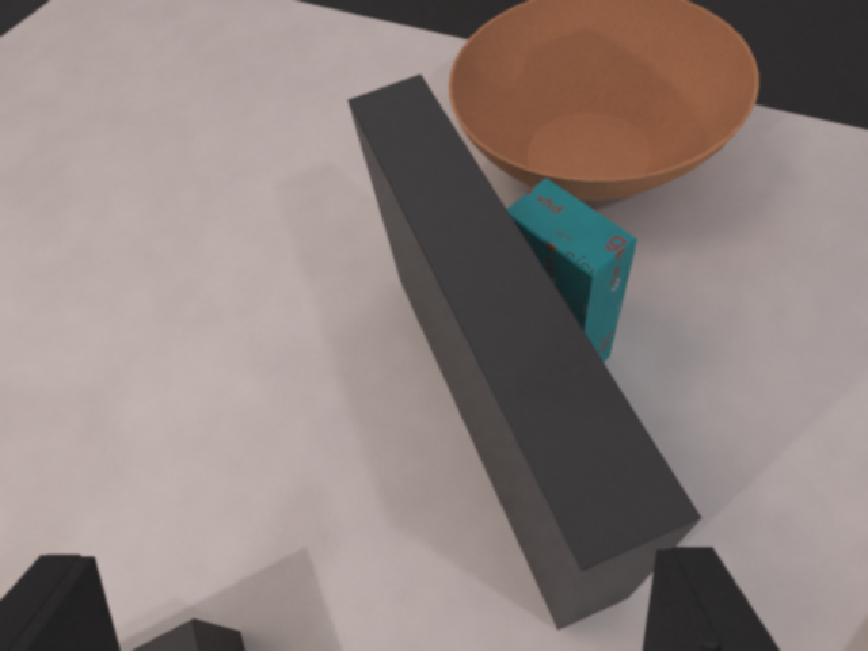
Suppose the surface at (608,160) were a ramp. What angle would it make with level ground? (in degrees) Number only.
0

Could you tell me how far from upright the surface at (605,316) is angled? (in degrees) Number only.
0

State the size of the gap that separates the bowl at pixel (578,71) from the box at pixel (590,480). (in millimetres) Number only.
37

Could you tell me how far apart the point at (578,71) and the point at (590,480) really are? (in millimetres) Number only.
350

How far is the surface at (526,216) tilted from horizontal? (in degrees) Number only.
1

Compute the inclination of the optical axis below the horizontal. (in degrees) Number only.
57

